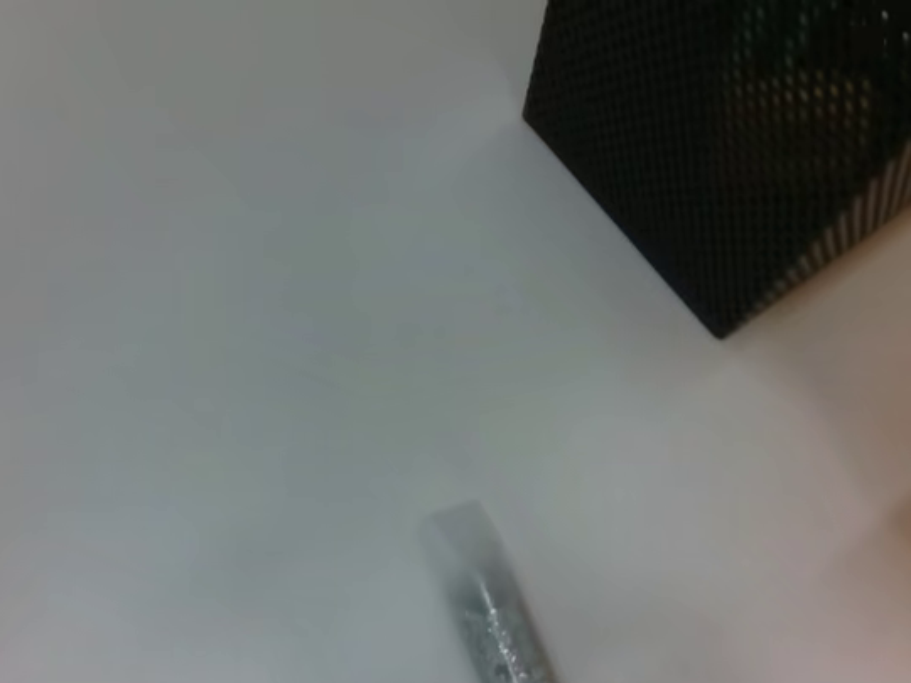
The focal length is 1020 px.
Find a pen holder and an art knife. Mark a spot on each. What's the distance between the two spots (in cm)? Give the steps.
Pen holder: at (726, 152), depth ≈ 18.3 cm
Art knife: at (515, 677), depth ≈ 20.0 cm
Difference across the image ≈ 10.4 cm
Depth difference = 20.0 - 18.3 = 1.7 cm
Straight-line distance = sqrt(difference across the image^2 + depth difference^2) = sqrt(10.4^2 + 1.7^2) = 10.5 cm
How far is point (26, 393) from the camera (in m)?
0.225
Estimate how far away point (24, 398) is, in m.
0.225
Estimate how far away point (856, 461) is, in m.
0.220
